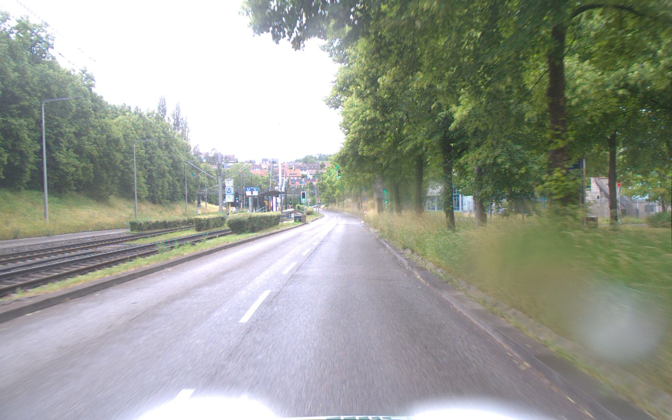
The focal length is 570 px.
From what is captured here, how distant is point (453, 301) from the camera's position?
968 centimetres

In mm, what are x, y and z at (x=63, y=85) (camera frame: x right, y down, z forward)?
(-28701, -11943, 58312)

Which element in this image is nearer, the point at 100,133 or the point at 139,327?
the point at 139,327

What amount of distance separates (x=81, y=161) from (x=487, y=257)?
66.0 metres

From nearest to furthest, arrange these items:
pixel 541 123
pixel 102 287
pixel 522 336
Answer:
1. pixel 522 336
2. pixel 102 287
3. pixel 541 123

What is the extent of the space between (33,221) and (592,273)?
162 ft

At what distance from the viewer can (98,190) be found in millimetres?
71388

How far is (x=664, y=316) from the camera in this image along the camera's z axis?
4.55m

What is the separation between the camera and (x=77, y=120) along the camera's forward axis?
66162 mm

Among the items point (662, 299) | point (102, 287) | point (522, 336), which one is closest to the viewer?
point (662, 299)

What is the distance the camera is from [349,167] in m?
38.3

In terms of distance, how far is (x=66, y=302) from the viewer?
9.43 m

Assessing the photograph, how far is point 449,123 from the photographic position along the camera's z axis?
18078 millimetres

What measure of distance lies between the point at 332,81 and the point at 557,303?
13711mm

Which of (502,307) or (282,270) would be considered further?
(282,270)

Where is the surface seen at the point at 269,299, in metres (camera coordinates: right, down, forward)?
(-1.27, 1.57, 10.04)

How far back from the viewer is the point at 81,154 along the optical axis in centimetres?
6541

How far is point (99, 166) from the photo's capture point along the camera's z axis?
71014mm

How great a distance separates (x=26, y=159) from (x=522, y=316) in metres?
53.9

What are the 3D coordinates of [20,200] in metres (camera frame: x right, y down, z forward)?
(-28.68, -0.57, 50.45)

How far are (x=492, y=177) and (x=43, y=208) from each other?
47.5m

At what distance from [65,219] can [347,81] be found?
44.1 metres

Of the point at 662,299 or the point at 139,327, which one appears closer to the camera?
the point at 662,299
